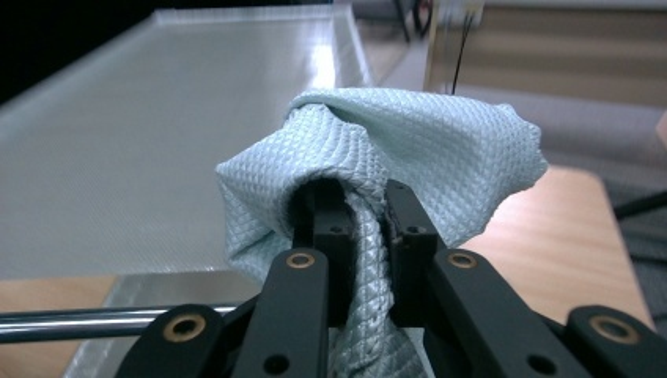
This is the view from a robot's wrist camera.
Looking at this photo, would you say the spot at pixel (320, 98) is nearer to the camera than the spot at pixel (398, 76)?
Yes
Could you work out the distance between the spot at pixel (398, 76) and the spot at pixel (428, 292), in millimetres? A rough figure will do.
2626 mm
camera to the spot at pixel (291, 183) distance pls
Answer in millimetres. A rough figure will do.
84 mm
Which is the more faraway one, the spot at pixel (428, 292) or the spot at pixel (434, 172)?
The spot at pixel (434, 172)
